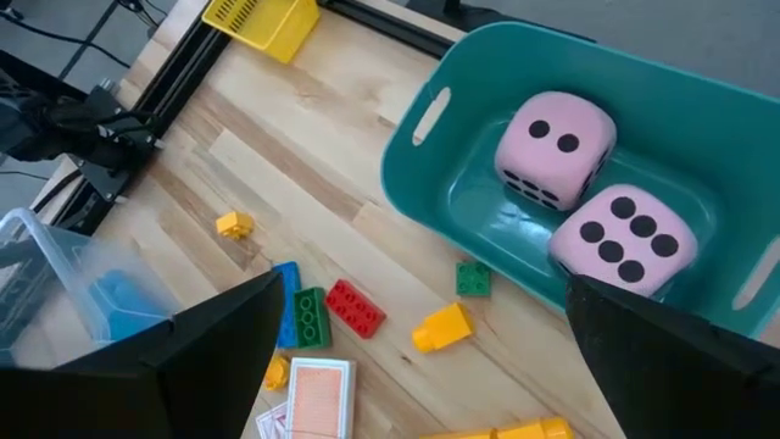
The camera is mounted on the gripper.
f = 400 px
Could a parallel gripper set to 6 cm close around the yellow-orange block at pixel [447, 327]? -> yes
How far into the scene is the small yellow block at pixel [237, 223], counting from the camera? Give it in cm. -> 49.8
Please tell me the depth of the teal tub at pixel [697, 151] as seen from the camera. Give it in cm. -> 32.3
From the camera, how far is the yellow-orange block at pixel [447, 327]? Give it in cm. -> 37.4
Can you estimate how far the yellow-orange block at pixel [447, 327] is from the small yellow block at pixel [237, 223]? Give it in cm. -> 29.3
